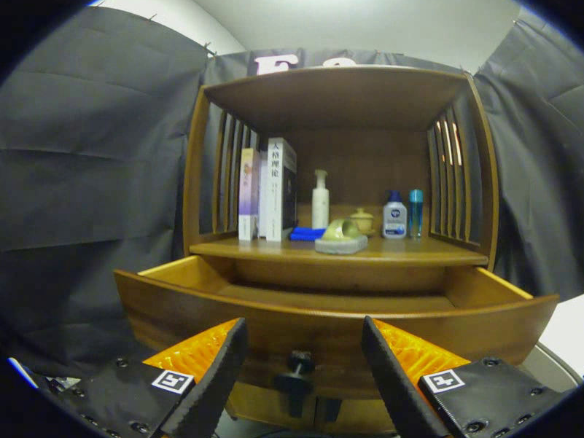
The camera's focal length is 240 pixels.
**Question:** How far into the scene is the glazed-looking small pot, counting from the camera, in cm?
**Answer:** 58.0 cm

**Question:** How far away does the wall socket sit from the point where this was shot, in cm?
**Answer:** Not in this picture

